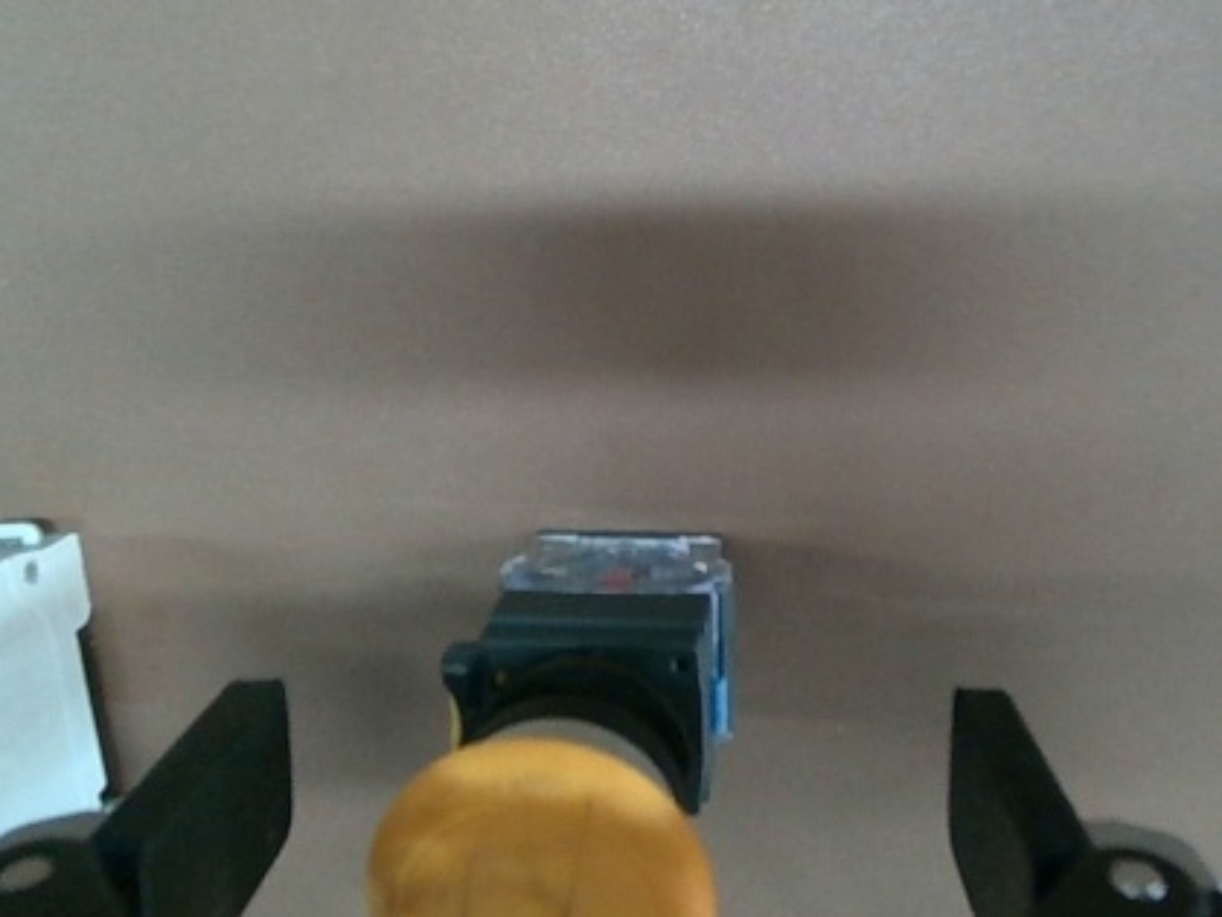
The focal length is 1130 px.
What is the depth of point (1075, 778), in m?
0.20
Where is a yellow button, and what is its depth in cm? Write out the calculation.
Position in the image: (539, 871)
Endpoints: (370, 870), (708, 870)
Size in the image = 708 - 370 = 338 px
Real size ~ 3.7 cm
Depth = focal length * real size / size in the image = 1130 * 3.7 / 338 = 12.4 cm
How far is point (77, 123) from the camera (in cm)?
18.9
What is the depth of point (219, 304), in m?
0.19
